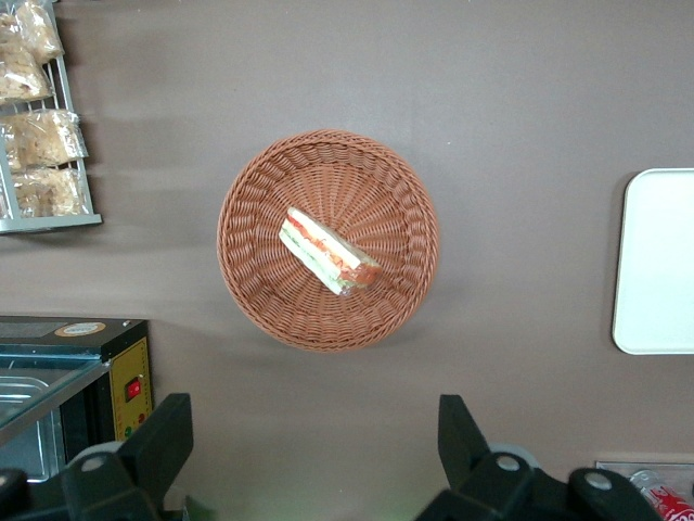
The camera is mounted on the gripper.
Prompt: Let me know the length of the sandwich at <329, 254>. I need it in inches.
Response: Approximately 5.6 inches.

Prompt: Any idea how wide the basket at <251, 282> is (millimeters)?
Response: The basket at <251, 282>: about 292 millimeters.

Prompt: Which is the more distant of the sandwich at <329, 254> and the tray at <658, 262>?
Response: It's the tray.

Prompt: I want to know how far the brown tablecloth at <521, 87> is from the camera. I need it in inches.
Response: It's roughly 22.1 inches from the lens.

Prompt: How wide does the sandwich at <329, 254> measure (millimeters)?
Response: The sandwich at <329, 254>: about 55 millimeters.

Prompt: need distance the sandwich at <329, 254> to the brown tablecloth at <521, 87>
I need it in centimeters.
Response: About 34.5 centimeters apart.

